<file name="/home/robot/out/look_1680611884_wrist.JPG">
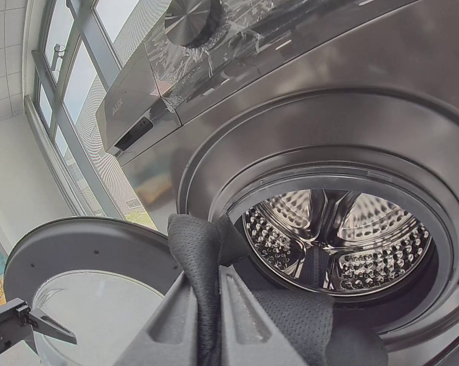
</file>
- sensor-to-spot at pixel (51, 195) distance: 253cm
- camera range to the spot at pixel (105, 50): 100cm
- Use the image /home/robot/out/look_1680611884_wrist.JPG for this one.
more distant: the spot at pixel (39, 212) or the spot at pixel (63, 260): the spot at pixel (39, 212)
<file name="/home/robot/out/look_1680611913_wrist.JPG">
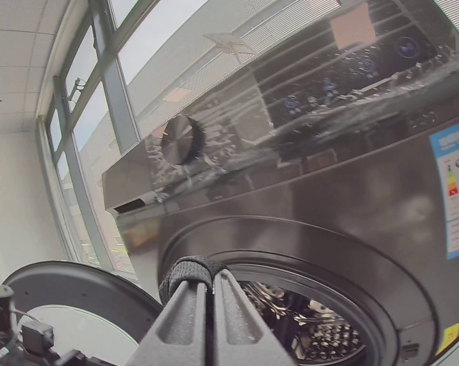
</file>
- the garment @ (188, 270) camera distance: 8cm
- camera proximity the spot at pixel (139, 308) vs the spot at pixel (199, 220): the spot at pixel (199, 220)
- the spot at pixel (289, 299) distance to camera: 55cm
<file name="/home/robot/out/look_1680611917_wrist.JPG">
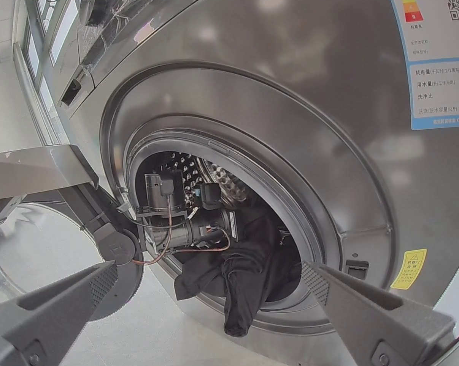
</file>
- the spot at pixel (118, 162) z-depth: 30cm
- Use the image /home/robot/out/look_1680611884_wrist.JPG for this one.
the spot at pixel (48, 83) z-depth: 169cm
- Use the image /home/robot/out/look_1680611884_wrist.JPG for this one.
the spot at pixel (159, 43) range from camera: 17cm
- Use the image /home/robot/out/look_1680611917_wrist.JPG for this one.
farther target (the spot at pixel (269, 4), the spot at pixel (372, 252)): the spot at pixel (372, 252)
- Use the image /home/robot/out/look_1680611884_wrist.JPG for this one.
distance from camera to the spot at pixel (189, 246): 9cm
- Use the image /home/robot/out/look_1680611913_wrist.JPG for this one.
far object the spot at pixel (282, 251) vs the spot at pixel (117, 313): the spot at pixel (117, 313)
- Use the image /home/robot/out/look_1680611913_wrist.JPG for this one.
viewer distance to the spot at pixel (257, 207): 20cm
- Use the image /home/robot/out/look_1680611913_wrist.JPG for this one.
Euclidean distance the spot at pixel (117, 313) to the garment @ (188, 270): 35cm
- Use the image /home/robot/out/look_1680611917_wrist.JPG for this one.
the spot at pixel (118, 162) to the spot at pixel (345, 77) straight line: 32cm
